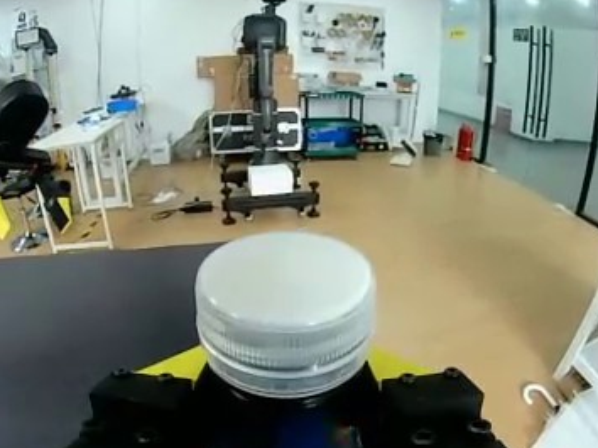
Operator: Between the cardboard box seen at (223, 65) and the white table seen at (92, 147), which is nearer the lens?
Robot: white table
